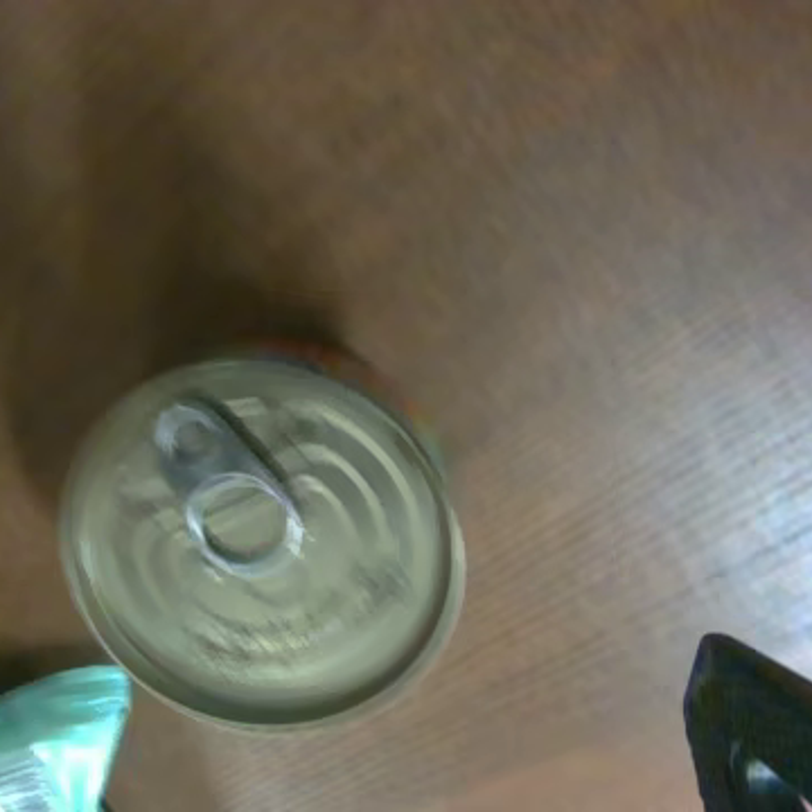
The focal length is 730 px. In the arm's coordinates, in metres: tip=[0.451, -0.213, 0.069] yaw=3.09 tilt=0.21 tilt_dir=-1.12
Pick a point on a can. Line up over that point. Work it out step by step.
Can: at (265, 540)
Going straight down, the gripper lands at: (338, 538)
Gap right in the picture ≈ -0.014 m
Gap up in the picture ≈ -0.001 m
Picture right, in the arm's axes = (cos(yaw), sin(yaw)) = (cos(3.09), sin(3.09)) = (-0.999, 0.052)
Picture up, in the arm's axes = (-sin(yaw), cos(yaw)) = (-0.052, -0.999)
Move = gap right · picture right + gap up · picture up = -0.014 · (-0.999, 0.052) + (-0.001) · (-0.052, -0.999) = (0.014, 0.000) m
Target = tip + move = (0.451, -0.213) + (0.014, 0.000) = (0.465, -0.213) m
Length of the move = √(0.014² + 0.000²) = 0.014 m
Already lined up (within 0.02 m)? 0.014 < 0.02, so yes
